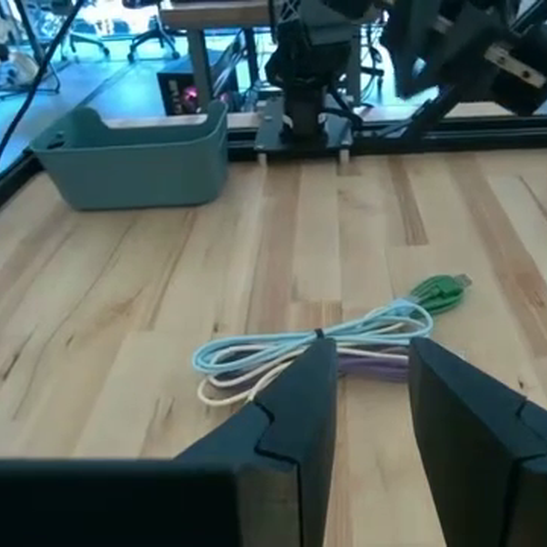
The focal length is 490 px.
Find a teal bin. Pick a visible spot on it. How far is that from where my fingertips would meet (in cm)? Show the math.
Where the fingertips would meet: at (375, 364), depth ≈ 11.0 cm
Teal bin: at (125, 167), depth ≈ 54.2 cm
Forward = object depth − fingertip depth = 54.2 − 11.0 = 43.2 cm
Right of the fingertips ≈ -23.6 cm
Down from the fingertips ≈ -14.1 cm
Distance = √(forward² + right² + down²) = √(43.2² + (-23.6)² + (-14.1)²) = 51.2 cm
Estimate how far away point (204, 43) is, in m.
1.90
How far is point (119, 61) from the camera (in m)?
4.28
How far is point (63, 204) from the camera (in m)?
0.60
